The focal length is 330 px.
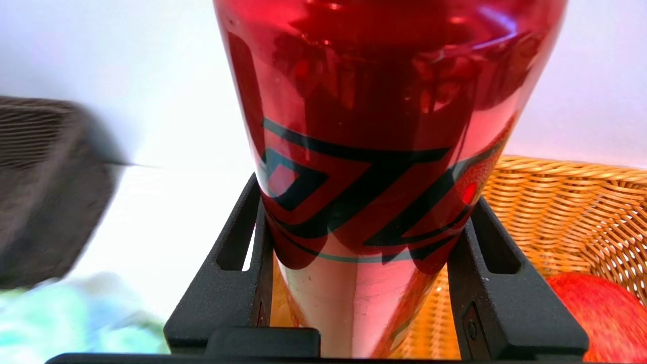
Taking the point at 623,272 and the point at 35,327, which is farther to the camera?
the point at 623,272

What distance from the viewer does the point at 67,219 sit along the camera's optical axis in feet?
1.074

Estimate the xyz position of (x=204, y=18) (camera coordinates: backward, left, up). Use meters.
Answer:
(-0.231, 0.086, 0.117)

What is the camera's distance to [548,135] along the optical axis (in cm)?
24.9

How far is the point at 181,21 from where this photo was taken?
0.776ft

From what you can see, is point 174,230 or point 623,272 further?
point 174,230

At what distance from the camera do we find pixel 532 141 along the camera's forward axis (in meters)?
0.257

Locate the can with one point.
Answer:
(373,152)

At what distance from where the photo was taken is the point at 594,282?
8.39 inches

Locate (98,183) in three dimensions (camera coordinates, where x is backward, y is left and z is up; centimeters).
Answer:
(-36.6, 25.7, 0.1)

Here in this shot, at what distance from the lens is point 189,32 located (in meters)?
0.242

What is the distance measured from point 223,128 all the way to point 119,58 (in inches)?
4.04

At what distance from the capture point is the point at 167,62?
0.889ft

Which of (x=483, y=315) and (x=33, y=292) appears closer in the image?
(x=483, y=315)

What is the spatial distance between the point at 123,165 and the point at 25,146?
108 mm

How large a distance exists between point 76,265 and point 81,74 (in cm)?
19.7

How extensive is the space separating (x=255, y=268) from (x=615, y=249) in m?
0.317

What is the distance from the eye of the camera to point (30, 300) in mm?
221
